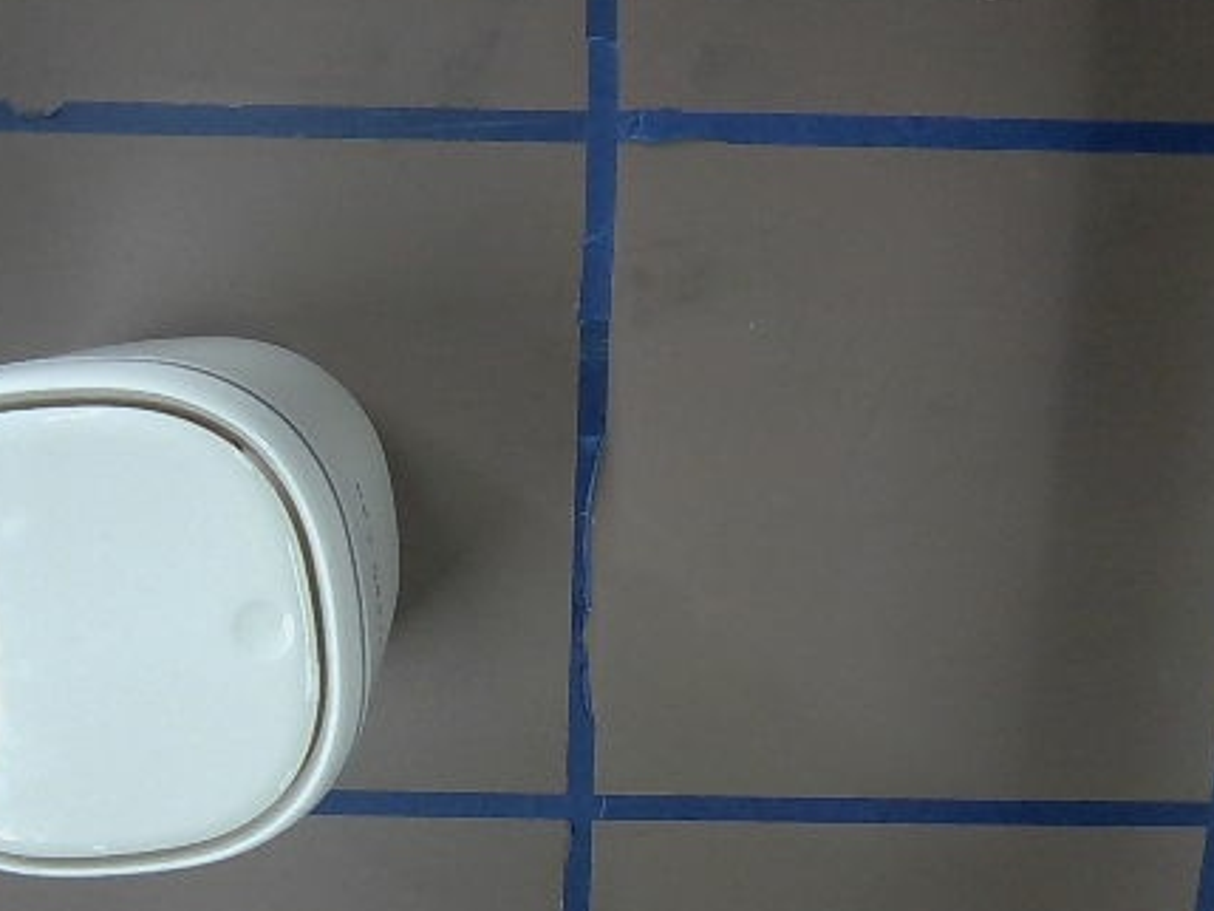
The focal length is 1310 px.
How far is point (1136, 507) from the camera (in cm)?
45.9
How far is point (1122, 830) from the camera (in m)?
0.489
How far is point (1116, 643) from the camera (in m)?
0.471
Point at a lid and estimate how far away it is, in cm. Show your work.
Location: (74, 581)
Edge pixels: (58, 407), (103, 855)
Size in pixels = sqrt((103 - 58)**2 + (855 - 407)**2) = 450 px
True size ~ 11.5 cm
Distance = focal length * true size / size in pixels = 1310 * 11.5 / 450 = 33.5 cm
